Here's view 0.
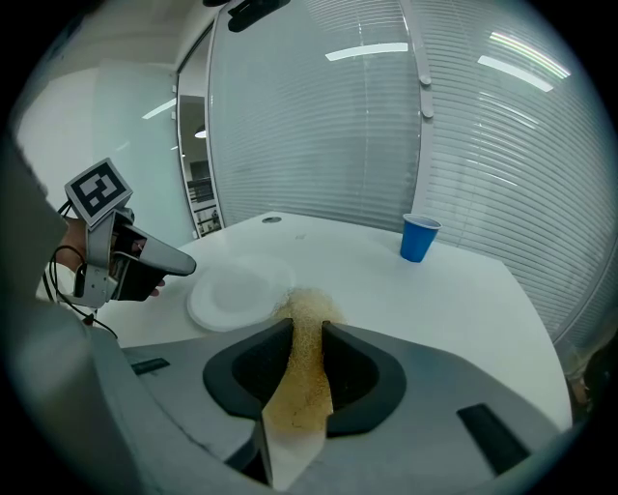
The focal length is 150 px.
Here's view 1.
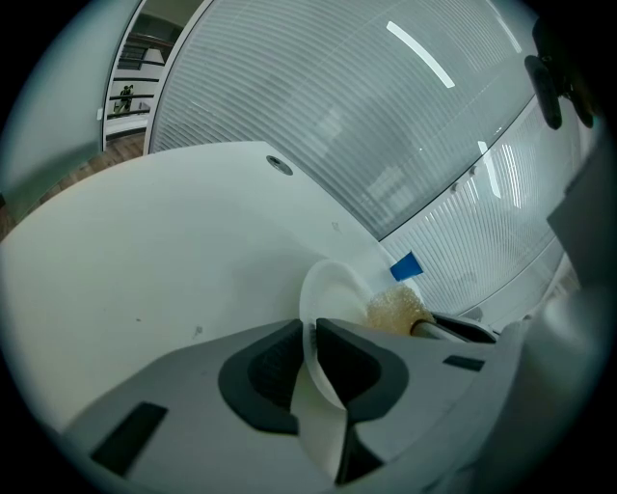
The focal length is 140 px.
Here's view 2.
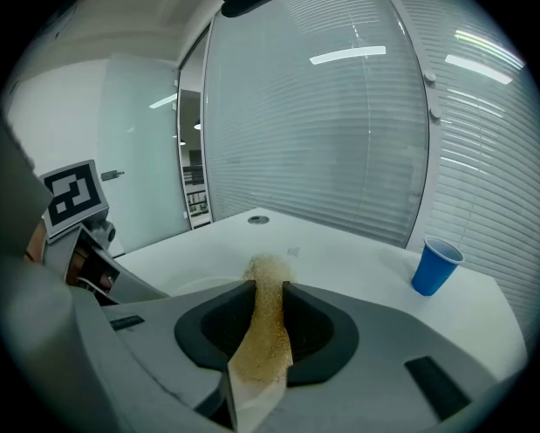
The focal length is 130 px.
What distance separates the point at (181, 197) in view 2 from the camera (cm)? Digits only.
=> 157.6
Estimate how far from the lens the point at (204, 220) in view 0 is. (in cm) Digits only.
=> 210.0
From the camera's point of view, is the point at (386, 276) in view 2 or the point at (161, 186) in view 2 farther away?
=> point at (161, 186) in view 2
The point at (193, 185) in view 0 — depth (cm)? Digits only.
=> 162.2
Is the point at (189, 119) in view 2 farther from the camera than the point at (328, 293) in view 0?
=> yes
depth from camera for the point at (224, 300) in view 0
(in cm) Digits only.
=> 17.7
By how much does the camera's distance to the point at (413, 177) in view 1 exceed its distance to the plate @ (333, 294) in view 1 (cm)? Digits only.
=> 21.8
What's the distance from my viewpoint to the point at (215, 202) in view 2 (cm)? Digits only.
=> 86.2
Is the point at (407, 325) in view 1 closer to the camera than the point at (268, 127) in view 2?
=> yes
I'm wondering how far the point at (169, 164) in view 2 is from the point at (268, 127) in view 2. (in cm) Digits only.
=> 157.8
